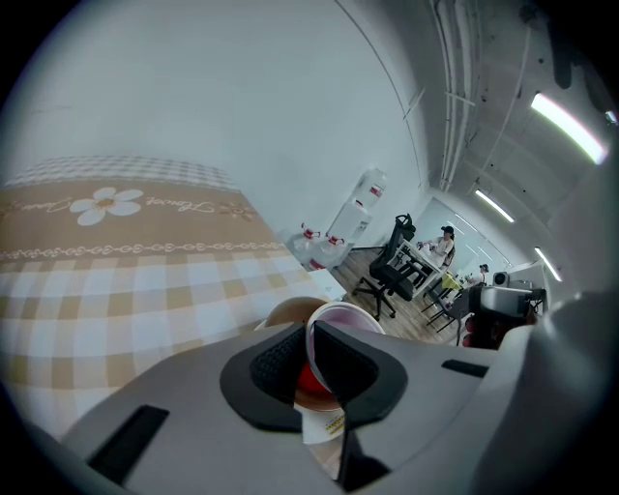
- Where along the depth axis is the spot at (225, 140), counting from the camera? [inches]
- I'd say 23.6 inches.
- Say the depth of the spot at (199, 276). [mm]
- Roughly 174 millimeters.
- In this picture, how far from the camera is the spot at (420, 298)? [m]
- Its depth is about 2.703 meters.
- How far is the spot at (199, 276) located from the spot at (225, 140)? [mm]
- Best guess: 793 millimeters.
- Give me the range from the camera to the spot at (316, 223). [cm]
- The spot at (316, 223) sits about 152.0 centimeters away.
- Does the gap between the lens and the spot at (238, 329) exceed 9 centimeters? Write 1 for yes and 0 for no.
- 1
